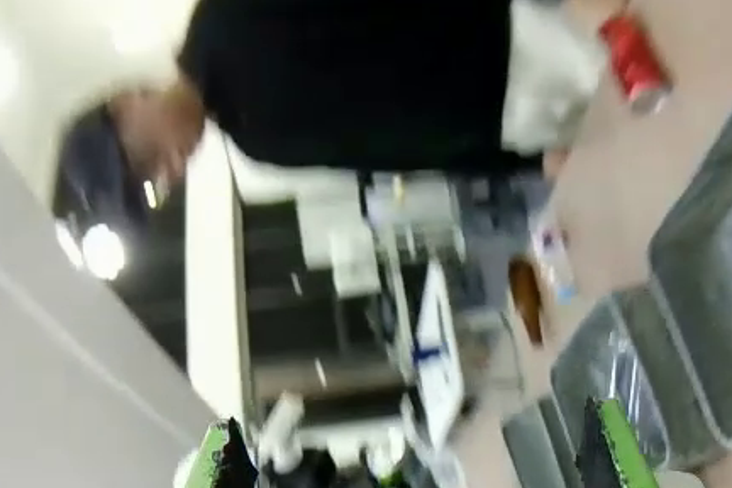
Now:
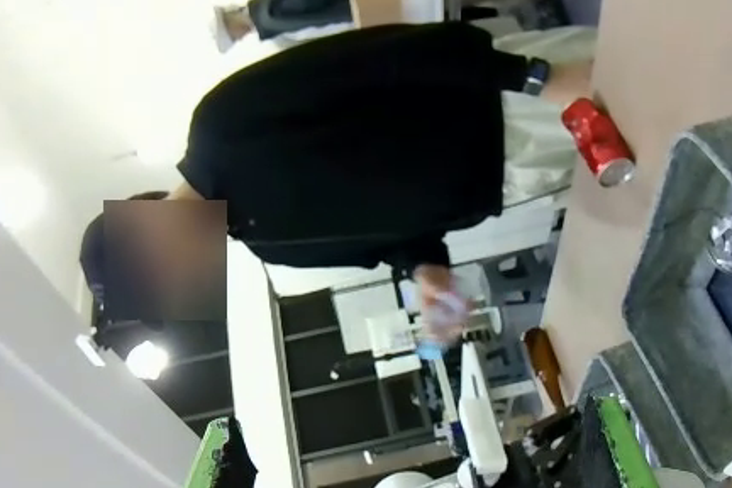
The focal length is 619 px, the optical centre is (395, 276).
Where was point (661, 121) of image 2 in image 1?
[710, 52]
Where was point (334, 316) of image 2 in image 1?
[297, 228]
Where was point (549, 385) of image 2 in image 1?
[528, 319]
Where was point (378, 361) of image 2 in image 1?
[337, 277]
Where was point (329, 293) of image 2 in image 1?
[294, 202]
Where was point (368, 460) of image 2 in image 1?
[317, 373]
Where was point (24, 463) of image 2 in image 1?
out of view
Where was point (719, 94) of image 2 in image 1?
out of view
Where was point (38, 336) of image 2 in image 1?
out of view
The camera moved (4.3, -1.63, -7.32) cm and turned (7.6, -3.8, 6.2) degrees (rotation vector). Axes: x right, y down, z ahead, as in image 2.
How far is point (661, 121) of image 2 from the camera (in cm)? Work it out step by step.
In image 1: (710, 52)
Lens distortion: too large to triangulate
Estimated depth ≈ 64.4 cm
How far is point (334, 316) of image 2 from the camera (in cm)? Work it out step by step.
In image 1: (297, 228)
Lens distortion: small
Corrected for the turn = (297, 228) rotated by (-7.6, 3.8, -6.2) degrees = (339, 319)
Disparity in x = 339 − 334 = 5 px, too small to triangulate
Estimated depth ≈ 603.5 cm
